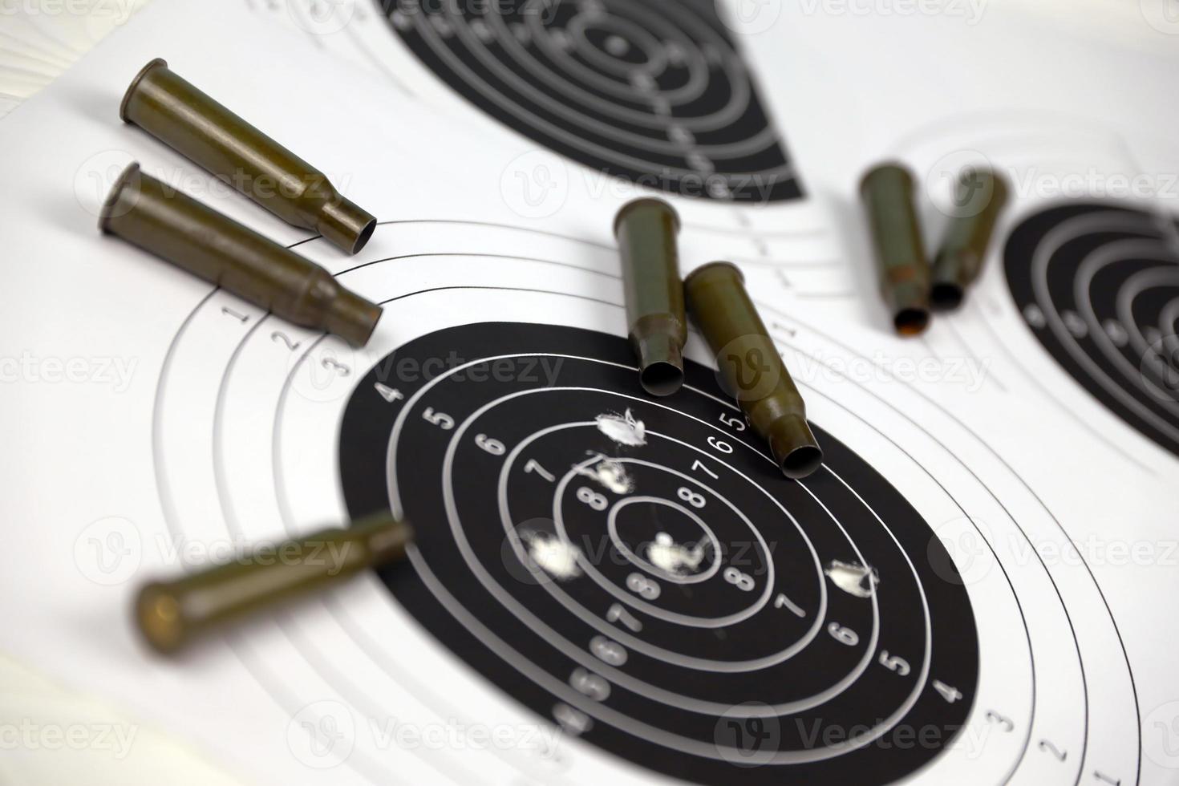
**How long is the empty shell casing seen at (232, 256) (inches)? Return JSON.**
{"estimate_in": 2.0}

